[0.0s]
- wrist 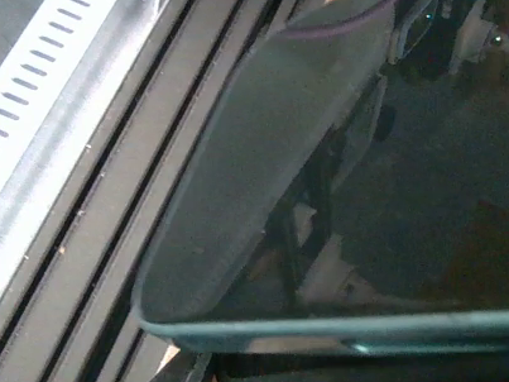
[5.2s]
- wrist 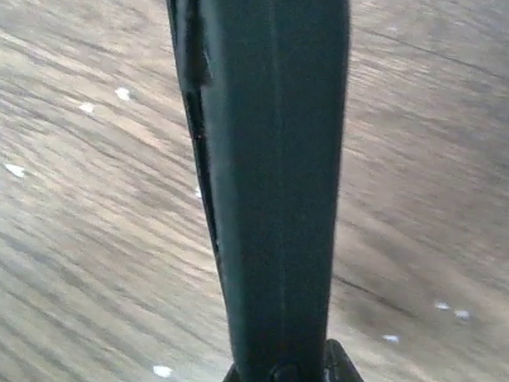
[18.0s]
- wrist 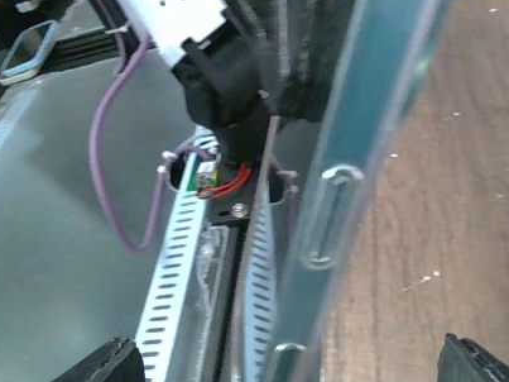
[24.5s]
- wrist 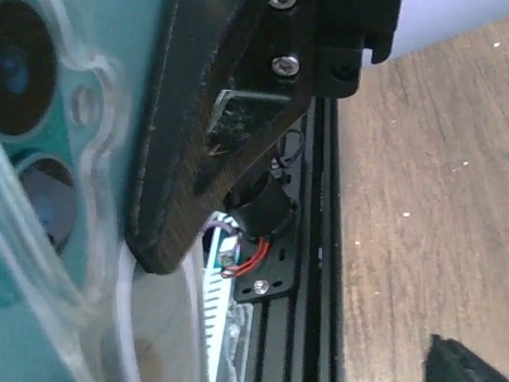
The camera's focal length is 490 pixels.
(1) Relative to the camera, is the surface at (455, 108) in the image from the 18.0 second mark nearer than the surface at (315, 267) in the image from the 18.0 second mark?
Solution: No.
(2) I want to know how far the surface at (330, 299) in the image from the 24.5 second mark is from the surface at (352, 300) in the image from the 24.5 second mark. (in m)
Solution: 0.022 meters.
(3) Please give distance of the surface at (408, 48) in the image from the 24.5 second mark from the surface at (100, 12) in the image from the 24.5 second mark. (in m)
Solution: 0.708 meters.
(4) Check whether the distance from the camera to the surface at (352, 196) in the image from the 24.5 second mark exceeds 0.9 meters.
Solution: No.
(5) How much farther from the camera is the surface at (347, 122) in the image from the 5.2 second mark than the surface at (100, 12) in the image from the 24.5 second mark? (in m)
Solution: 0.159 meters.
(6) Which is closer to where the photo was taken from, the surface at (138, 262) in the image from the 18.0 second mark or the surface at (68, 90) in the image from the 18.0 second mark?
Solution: The surface at (138, 262) in the image from the 18.0 second mark.
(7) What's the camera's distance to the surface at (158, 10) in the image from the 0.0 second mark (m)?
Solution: 0.332 meters.
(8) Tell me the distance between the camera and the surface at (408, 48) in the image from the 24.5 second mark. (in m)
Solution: 0.706 meters.
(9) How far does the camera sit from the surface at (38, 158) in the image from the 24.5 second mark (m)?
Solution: 0.061 meters.
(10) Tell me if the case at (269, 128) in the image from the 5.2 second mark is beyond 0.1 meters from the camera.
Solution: No.
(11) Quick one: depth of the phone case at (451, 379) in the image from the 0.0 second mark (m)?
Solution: 0.056 meters.
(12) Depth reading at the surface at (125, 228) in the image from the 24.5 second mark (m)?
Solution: 0.081 meters.
